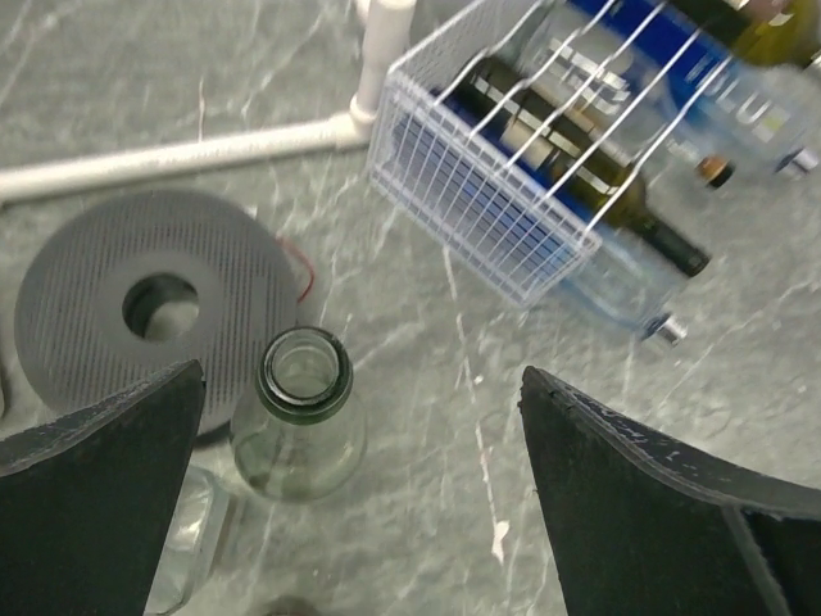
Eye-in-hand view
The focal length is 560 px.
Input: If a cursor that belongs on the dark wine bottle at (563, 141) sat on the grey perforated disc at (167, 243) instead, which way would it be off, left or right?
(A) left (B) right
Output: A
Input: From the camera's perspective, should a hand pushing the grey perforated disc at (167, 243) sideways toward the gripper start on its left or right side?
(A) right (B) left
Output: B
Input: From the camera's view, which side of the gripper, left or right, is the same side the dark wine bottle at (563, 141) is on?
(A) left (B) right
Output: B
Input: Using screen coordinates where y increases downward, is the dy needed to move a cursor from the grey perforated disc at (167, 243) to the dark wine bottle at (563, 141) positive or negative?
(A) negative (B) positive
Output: A
